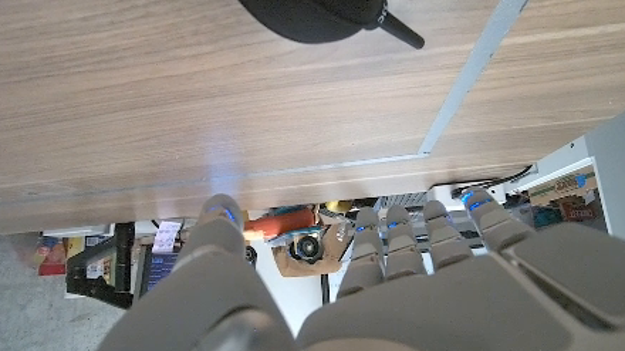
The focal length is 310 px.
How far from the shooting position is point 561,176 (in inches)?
62.92

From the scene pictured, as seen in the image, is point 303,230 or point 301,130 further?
point 303,230

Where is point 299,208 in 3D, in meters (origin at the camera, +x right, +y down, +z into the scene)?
(-0.037, 0.089, 0.907)

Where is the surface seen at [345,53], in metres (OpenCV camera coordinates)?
(0.025, -0.080, 0.231)

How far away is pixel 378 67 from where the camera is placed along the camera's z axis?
0.249m

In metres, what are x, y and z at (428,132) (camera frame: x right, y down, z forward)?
(0.142, -0.047, 0.380)

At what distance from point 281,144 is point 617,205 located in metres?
1.572

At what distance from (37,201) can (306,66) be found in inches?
22.44

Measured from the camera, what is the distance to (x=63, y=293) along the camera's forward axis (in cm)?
127.6

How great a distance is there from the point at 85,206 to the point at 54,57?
0.496m

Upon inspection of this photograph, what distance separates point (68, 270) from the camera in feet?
3.067

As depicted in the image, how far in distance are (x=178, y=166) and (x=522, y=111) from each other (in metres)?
0.425

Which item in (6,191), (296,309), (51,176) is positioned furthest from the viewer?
(296,309)

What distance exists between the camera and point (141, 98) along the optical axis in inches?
10.82

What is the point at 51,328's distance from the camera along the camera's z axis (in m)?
1.204

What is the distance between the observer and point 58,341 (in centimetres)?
122.7

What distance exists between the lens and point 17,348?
1.081 metres

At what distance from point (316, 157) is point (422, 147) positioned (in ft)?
0.480

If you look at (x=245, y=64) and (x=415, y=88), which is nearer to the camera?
(x=245, y=64)

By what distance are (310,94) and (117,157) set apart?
0.263 m

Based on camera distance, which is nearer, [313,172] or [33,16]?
[33,16]

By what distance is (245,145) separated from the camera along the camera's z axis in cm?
38.3

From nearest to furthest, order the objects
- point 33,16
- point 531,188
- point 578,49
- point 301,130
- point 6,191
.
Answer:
point 33,16 → point 578,49 → point 301,130 → point 6,191 → point 531,188
